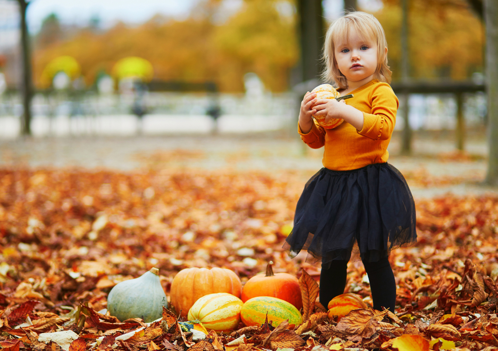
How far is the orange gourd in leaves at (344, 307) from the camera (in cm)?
342.6
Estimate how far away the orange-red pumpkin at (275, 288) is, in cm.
350.5
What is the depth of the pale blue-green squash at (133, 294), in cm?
350.4
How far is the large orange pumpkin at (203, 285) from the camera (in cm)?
354.4
